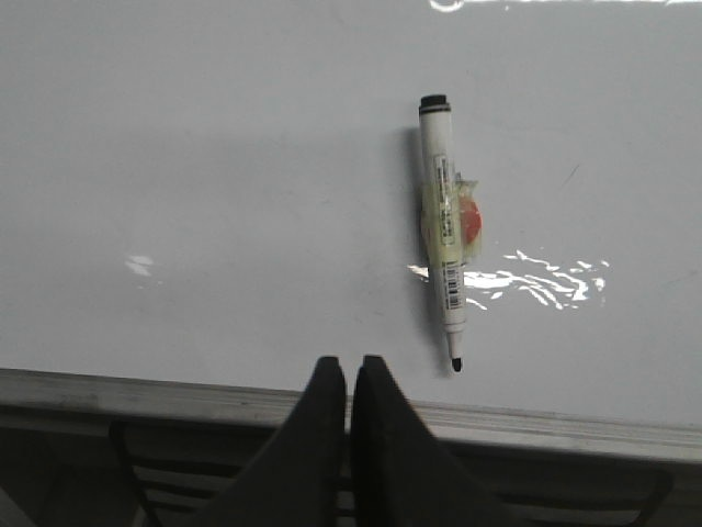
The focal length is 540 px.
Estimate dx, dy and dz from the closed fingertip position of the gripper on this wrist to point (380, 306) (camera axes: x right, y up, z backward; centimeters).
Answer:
(1.5, -0.1, -16.9)

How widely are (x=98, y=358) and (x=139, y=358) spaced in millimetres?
22

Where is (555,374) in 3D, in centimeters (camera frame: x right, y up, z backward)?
(10.5, -6.9, -28.2)

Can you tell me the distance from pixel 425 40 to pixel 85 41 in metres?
0.178

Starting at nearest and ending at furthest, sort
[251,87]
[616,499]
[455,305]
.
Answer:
1. [455,305]
2. [251,87]
3. [616,499]

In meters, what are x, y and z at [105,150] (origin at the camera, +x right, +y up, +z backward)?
(-0.130, 0.048, -0.288)

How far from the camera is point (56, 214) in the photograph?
0.290 metres

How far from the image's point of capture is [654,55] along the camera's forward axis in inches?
10.85

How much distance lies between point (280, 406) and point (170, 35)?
0.203 m

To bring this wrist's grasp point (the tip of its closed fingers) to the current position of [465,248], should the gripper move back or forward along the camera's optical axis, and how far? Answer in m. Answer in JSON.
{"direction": "forward", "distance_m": 0.156}

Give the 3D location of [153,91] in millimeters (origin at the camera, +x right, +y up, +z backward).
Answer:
(-104, 79, -286)

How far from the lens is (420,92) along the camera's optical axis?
0.281 meters

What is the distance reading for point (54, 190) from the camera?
29.0 cm

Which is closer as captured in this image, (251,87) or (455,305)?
(455,305)

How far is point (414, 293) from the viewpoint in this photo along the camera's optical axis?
28.4cm

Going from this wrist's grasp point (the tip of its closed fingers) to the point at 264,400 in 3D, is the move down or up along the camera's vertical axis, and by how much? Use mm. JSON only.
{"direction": "down", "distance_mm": 51}

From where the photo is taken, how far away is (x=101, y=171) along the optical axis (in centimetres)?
28.8

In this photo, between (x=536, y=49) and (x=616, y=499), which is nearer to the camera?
(x=536, y=49)

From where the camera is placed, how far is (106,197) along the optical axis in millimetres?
289

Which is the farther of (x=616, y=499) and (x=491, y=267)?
(x=616, y=499)

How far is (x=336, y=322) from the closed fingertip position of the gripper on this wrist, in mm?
171

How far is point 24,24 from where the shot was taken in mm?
288

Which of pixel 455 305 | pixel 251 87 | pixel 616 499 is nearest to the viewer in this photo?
pixel 455 305

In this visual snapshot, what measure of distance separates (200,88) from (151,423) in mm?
180

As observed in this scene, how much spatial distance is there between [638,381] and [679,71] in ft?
0.519

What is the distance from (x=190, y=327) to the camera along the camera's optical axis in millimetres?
289

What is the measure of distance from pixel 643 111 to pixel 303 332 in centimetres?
20.8
